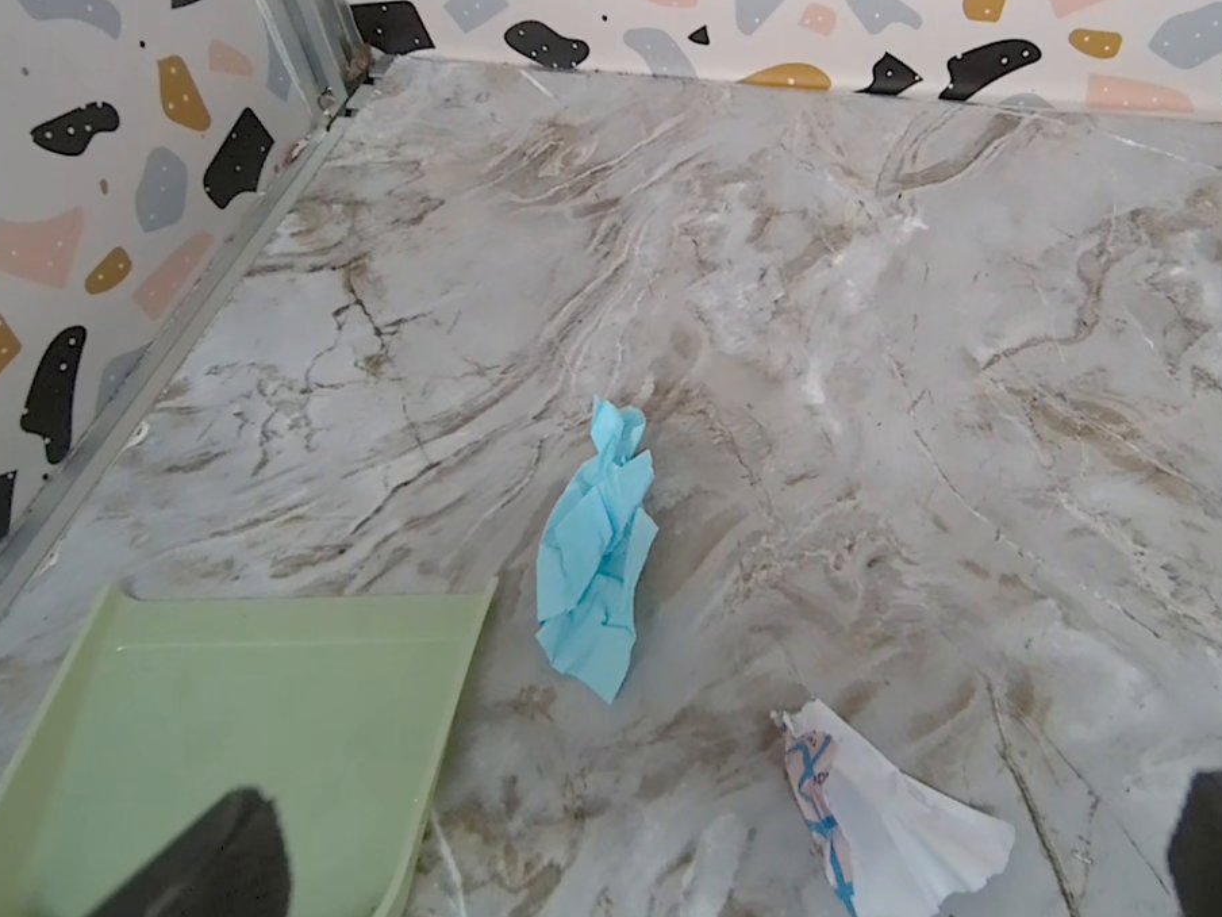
Pushing the pale green dustpan from its right side in the image, would it travel toward the middle or the edge of the photo? Answer in JSON.
Answer: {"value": "the edge"}
If the pale green dustpan got shoved toward the white printed scrap located at (894, 839), would it move to the right from the camera's view? Answer in JSON.
Answer: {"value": "yes"}
If you counted objects on each side of the photo's vertical midline, which side's count, left or right, would include the white printed scrap located at (894, 839)? Answer in JSON.
Answer: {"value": "right"}
After mirroring the image top-to-bottom, which would appear higher, the pale green dustpan or the light blue scrap located at (596, 566)? Answer in JSON.
Answer: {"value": "the pale green dustpan"}
